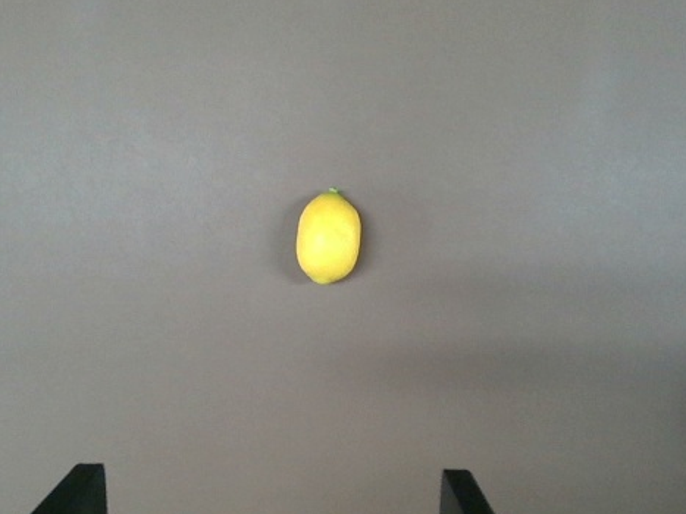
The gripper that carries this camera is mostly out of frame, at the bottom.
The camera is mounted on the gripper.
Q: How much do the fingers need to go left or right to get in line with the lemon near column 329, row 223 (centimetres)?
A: right by 2.8
